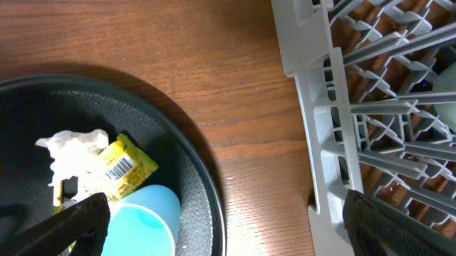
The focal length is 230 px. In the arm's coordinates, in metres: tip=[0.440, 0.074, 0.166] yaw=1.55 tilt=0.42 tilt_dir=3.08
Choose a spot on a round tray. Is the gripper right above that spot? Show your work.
Round tray: pixel (51, 104)
Going straight down, the gripper lands at: (223, 155)
Error right in the picture ≈ -0.196 m
Error up in the picture ≈ 0.058 m
Picture right, in the arm's axes = (cos(yaw), sin(yaw)) = (cos(1.55), sin(1.55)) = (0.021, 1.000)
Picture up, in the arm's axes = (-sin(yaw), cos(yaw)) = (-1.000, 0.021)
Move = error right * picture right + error up * picture up = -0.196 * (0.021, 1.000) + 0.058 * (-1.000, 0.021) = (-0.062, -0.195) m
New position = tip + move = (0.440, 0.074) + (-0.062, -0.195) = (0.378, -0.121) m
Distance to move = sqrt((-0.062)^2 + (-0.195)^2) = 0.205 m
Lined up (within 0.02 m)? 0.205 >= 0.02, so no
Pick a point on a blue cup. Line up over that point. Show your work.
Blue cup: pixel (143, 228)
Going straight down, the gripper lands at: (223, 155)
Error right in the picture ≈ -0.089 m
Error up in the picture ≈ -0.081 m
Picture right, in the arm's axes = (cos(yaw), sin(yaw)) = (cos(1.55), sin(1.55)) = (0.021, 1.000)
Picture up, in the arm's axes = (-sin(yaw), cos(yaw)) = (-1.000, 0.021)
Move = error right * picture right + error up * picture up = -0.089 * (0.021, 1.000) + (-0.081) * (-1.000, 0.021) = (0.079, -0.091) m
New position = tip + move = (0.440, 0.074) + (0.079, -0.091) = (0.519, -0.017) m
Distance to move = sqrt(0.079^2 + (-0.091)^2) = 0.121 m
Lined up before the move (within 0.02 m)? 0.121 >= 0.02, so no
